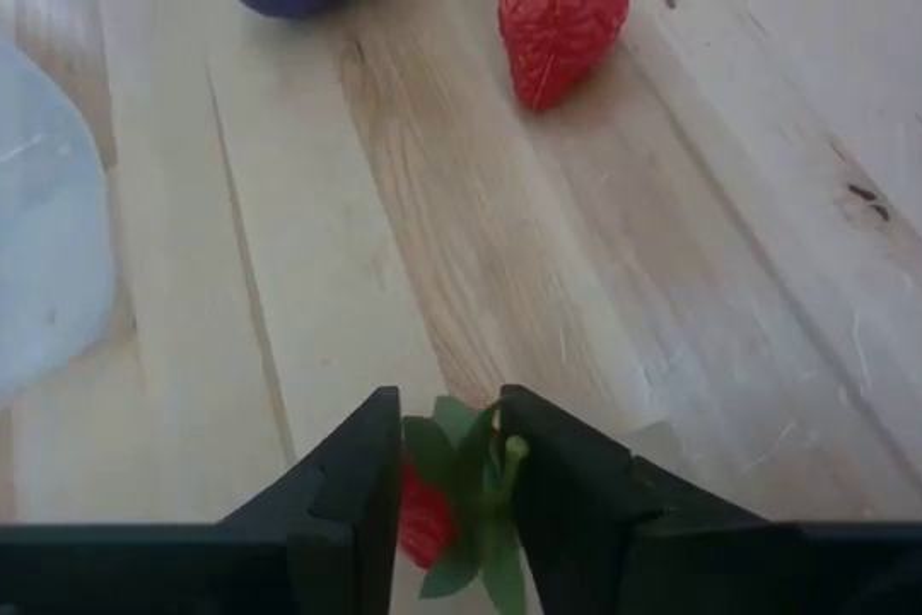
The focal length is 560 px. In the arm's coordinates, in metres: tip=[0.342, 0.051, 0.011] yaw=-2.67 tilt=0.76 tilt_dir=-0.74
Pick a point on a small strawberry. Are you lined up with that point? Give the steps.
Small strawberry: pixel (437, 511)
Going straight down, the gripper lands at: (463, 412)
Error right in the image ~ -0.005 m
Error up in the image ~ -0.020 m
Image right, in the arm's axes = (cos(yaw), sin(yaw)) = (cos(-2.67), sin(-2.67)) = (-0.891, -0.454)
Image up, in the arm's axes = (-sin(yaw), cos(yaw)) = (0.454, -0.891)
Move = error right * image right + error up * image up = -0.005 * (-0.891, -0.454) + (-0.020) * (0.454, -0.891) = (-0.005, 0.020) m
Goal = tip + move = (0.342, 0.051) + (-0.005, 0.020) = (0.337, 0.071) m
Distance to move = sqrt((-0.005)**2 + 0.020**2) = 0.021 m
Lined up (within 0.02 m)? 0.021 >= 0.02, so no
